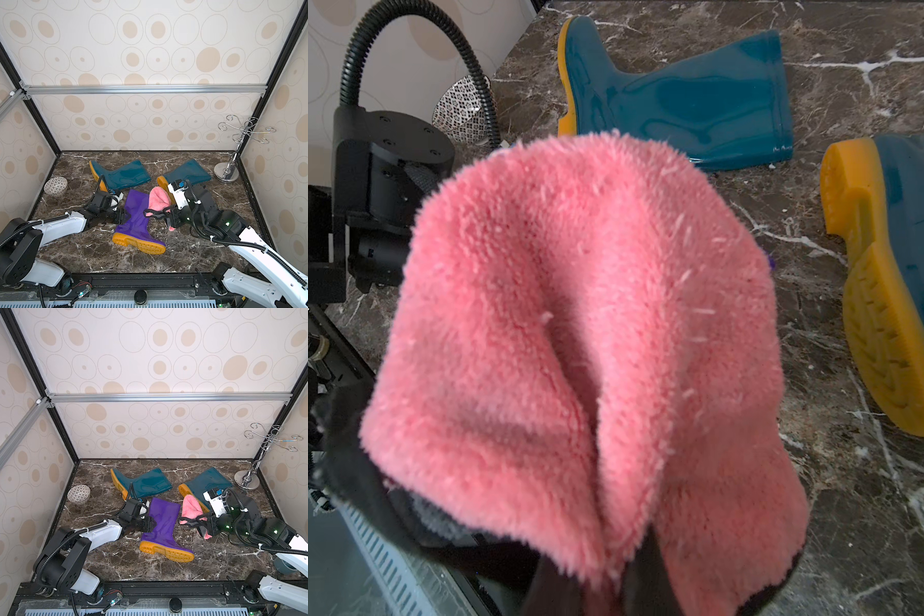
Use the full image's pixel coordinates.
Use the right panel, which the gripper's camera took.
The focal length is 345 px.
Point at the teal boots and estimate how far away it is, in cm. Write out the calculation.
Pixel: (686, 108)
Endpoints: (565, 88), (789, 105)
Apparent span = sqrt((789 - 565)**2 + (105 - 88)**2) = 225 px
Actual span ~ 27.4 cm
Depth = focal length * actual span / apparent span = 345 * 27.4 / 225 = 42.0 cm
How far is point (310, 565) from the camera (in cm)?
42.1
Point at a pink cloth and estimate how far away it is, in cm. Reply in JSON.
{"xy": [579, 319], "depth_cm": 7.4}
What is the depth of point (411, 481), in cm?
6.6
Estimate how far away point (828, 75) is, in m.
0.403
